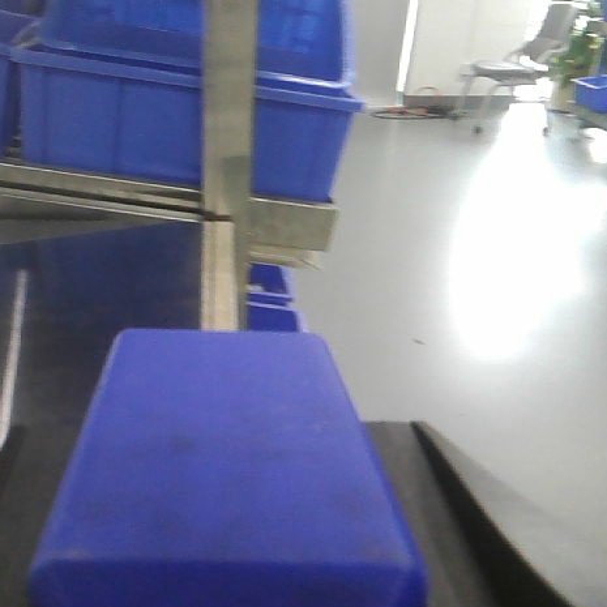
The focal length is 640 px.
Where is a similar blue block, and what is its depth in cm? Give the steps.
Position in the image: (226, 496)
Edge pixels: (64, 478), (384, 478)
Apparent size = 384 - 64 = 320 px
Physical size ~ 3.9 cm
Depth = focal length * physical size / apparent size = 640 * 3.9 / 320 = 7.8 cm
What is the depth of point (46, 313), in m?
0.62
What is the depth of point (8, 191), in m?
0.85
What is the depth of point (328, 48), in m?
0.97
